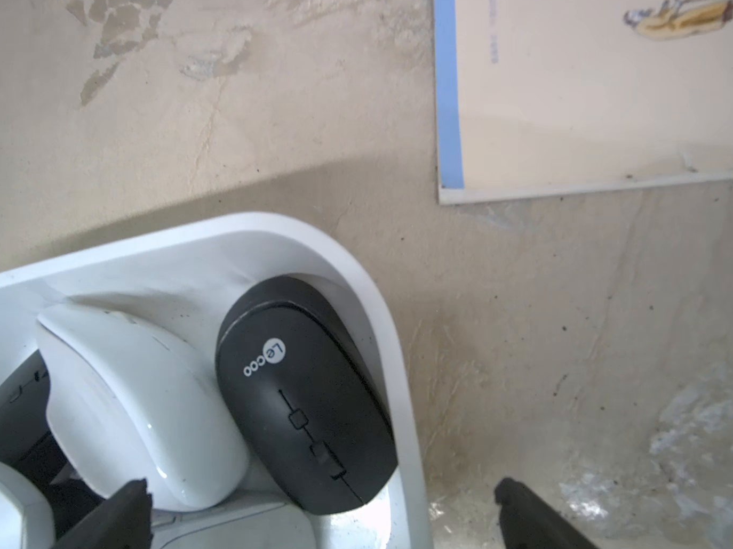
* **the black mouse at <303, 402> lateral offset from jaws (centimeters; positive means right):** -0.9
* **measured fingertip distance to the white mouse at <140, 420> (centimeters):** 7.6
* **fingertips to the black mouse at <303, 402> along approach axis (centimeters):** 4.8
